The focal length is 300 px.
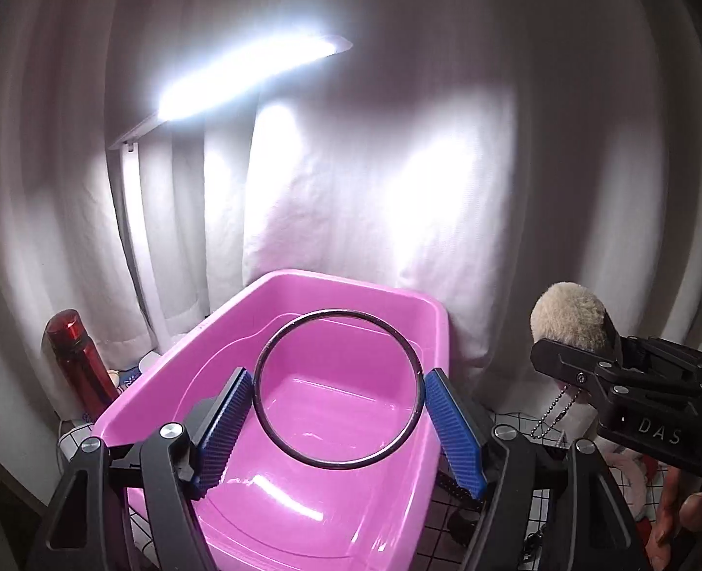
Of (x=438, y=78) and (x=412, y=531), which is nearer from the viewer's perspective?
(x=412, y=531)

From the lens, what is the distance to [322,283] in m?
0.411

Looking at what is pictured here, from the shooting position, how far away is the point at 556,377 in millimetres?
123

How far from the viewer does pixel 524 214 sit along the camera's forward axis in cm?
27.5

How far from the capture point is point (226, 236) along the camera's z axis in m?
0.472

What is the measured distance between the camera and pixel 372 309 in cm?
40.3

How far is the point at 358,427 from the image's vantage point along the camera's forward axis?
0.397 m

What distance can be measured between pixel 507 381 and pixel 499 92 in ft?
1.319

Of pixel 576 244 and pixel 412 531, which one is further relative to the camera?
pixel 576 244

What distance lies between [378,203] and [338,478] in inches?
14.56

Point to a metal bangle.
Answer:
(260,398)

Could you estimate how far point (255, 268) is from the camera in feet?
1.313

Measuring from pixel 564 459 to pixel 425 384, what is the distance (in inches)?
2.62

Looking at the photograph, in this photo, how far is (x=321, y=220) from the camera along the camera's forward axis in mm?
408

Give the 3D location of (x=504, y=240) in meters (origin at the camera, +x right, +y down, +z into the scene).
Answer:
(0.160, -0.048, 0.283)

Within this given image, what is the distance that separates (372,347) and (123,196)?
1.425 feet

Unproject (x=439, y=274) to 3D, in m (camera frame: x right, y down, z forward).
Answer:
(0.108, -0.013, 0.356)

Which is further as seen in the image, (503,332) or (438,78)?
(503,332)
